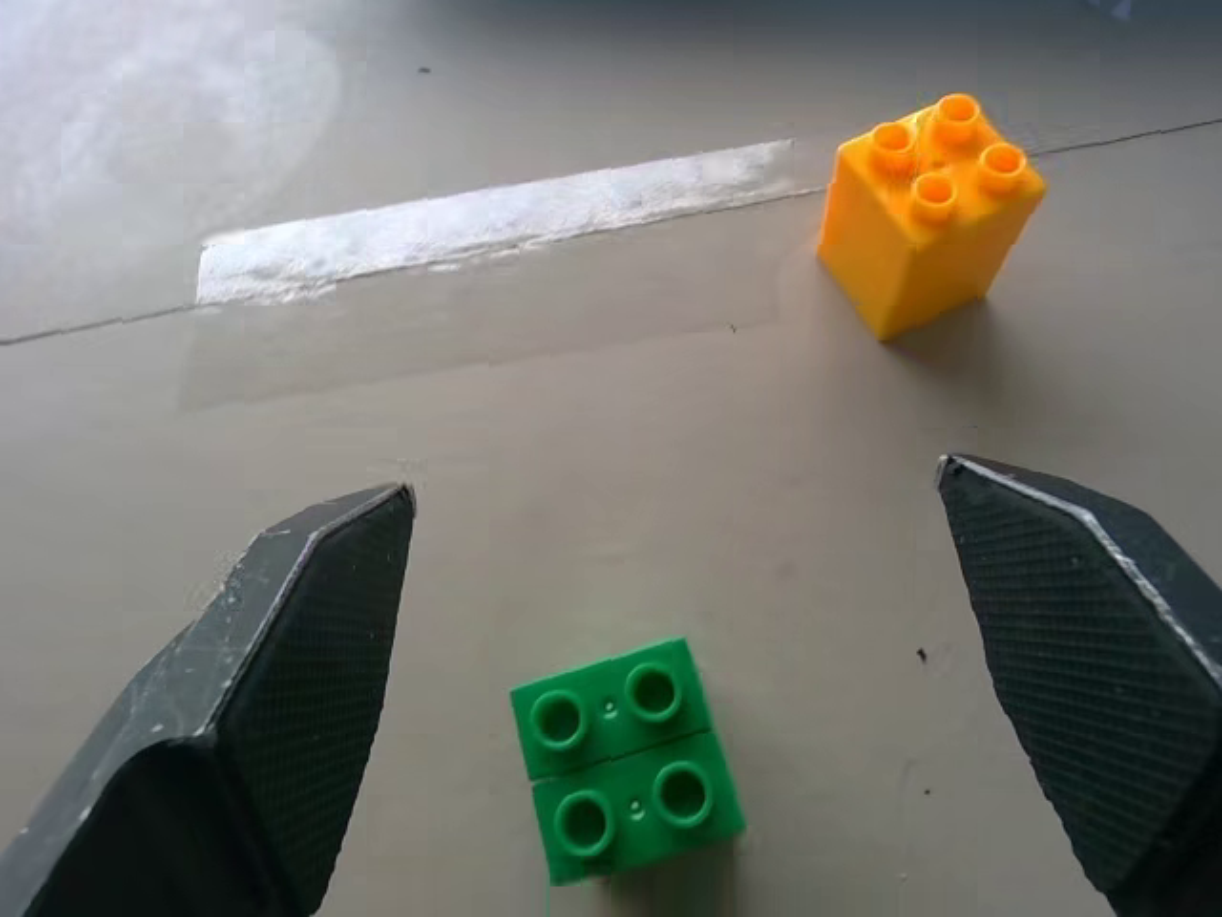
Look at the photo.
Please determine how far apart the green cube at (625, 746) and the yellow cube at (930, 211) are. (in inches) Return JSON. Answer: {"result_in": 4.6}
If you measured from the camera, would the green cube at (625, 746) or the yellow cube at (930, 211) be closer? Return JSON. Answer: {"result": "green cube"}
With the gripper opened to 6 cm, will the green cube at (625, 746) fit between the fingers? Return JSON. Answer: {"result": true}
